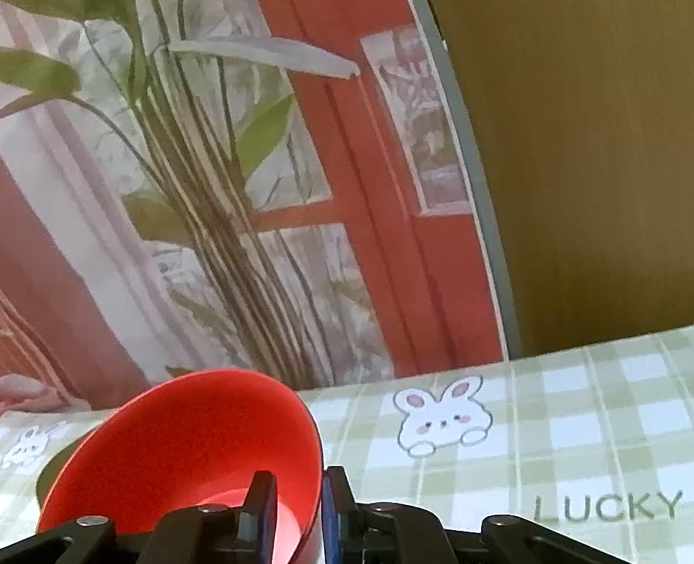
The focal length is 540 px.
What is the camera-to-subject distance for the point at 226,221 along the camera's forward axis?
18.71 inches

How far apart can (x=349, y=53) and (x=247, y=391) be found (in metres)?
0.297

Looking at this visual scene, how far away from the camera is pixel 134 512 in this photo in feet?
0.593

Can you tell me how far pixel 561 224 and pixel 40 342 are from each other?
0.580 meters

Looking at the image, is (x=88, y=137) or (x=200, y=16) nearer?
(x=200, y=16)

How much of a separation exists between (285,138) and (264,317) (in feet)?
0.592

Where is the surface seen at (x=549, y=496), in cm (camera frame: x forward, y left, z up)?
(30.4, -12.7, -12.7)

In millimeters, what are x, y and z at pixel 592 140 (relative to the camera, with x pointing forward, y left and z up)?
(412, -203, 120)

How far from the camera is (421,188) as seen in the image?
0.432 metres

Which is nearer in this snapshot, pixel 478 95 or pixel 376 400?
pixel 478 95

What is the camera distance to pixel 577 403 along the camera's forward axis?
14.62 inches

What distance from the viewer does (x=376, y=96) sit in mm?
404

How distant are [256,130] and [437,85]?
147mm

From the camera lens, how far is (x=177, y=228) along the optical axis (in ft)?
1.596

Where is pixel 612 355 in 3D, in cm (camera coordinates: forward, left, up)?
(41.1, -21.8, -5.4)

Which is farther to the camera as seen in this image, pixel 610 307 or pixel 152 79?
pixel 610 307

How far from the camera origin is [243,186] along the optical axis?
45.5 cm

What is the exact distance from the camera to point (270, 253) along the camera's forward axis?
48.6 cm

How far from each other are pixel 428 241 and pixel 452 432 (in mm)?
156

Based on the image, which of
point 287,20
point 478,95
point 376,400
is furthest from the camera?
point 376,400

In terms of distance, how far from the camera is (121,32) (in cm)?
39.4

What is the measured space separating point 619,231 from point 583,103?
0.374 feet

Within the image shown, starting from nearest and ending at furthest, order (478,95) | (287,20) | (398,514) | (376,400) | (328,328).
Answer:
1. (398,514)
2. (287,20)
3. (478,95)
4. (376,400)
5. (328,328)
